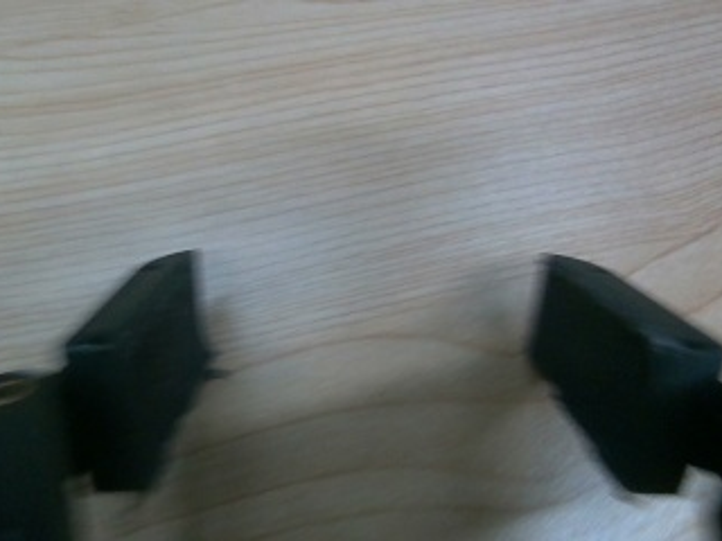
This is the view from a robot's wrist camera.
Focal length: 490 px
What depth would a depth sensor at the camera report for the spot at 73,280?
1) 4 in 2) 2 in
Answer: 1
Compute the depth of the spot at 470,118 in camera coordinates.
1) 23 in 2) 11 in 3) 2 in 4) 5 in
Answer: 4
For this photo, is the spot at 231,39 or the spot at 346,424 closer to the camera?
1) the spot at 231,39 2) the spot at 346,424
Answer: 2
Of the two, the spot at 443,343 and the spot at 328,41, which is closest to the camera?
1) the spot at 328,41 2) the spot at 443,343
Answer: 2
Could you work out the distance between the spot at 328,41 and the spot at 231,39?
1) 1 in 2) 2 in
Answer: 1
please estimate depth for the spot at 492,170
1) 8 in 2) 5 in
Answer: 2
